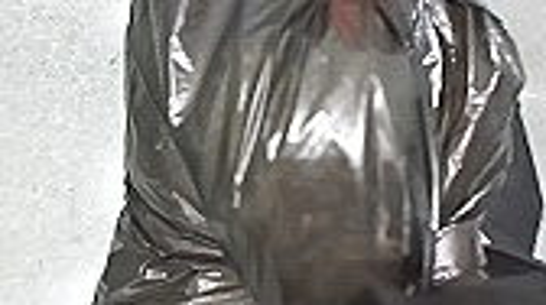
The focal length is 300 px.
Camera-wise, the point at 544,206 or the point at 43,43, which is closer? the point at 544,206
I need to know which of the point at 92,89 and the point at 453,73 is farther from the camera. the point at 92,89
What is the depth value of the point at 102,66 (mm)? approx. 671 millimetres
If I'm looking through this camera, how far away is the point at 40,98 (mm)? approx. 639 millimetres
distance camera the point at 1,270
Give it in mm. approx. 618 millimetres
